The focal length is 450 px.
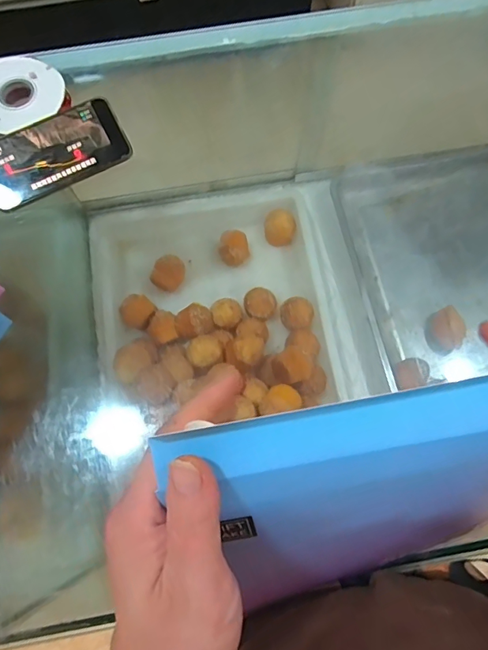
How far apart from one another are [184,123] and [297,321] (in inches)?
51.56

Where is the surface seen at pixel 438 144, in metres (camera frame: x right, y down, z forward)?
(0.627, -0.584, 1.462)

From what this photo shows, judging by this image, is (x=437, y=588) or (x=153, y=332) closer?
(x=437, y=588)

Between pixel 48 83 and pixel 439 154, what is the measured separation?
0.686 meters

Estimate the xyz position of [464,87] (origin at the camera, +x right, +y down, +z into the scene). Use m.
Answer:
(0.621, -0.670, 1.274)

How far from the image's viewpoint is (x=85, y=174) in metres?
0.515

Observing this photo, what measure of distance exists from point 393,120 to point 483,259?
0.845 metres

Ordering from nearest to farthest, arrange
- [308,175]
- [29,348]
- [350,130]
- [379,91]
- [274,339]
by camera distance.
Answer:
[29,348] → [274,339] → [308,175] → [379,91] → [350,130]

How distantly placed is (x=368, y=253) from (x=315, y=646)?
2.273 ft

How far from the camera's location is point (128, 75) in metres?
1.650

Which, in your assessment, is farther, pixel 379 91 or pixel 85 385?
pixel 379 91

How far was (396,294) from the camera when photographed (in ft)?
2.742

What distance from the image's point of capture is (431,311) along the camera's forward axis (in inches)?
32.34

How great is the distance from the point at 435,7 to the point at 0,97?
553mm

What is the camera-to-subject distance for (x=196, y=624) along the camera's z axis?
0.185m

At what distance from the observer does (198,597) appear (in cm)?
18.7

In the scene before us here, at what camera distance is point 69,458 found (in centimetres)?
73.7

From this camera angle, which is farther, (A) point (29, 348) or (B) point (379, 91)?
(B) point (379, 91)

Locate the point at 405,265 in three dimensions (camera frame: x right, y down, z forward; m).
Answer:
(0.301, -0.110, 0.846)

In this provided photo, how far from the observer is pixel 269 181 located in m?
0.916

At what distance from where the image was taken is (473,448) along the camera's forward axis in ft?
0.711

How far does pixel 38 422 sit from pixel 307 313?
1.545 ft

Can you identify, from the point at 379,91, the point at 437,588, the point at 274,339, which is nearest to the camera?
the point at 437,588
